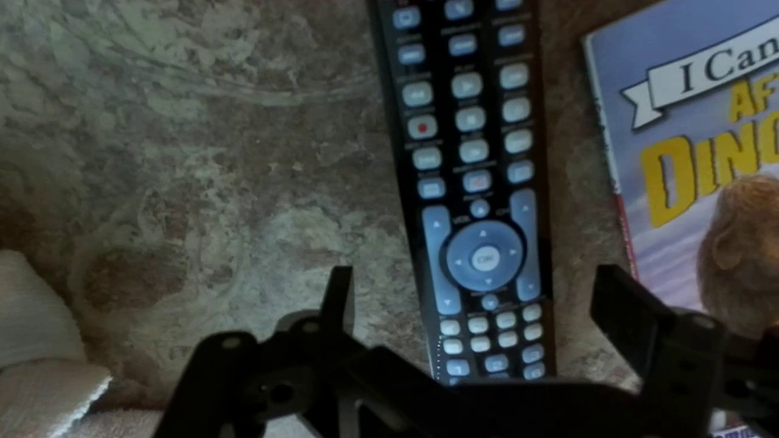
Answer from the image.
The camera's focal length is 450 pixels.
To keep the large round button at (x=485, y=251) from colliding with the magazine at (x=683, y=61), which sideways direction in the image should it not be moved, left or right? Right
In pixel coordinates where y counts downward from the top row, which of the magazine at (x=683, y=61) or the large round button at (x=485, y=251) has the smaller y value? The magazine
Compared with panning right, does panning the camera left carry more or less chance of the magazine at (x=683, y=61) blocking the middle of the view? Less
Sweeping a ruler's edge top-to-bottom across the picture, which object does it meet first, the large round button at (x=485, y=251) or the remote control at (x=458, y=49)? The remote control
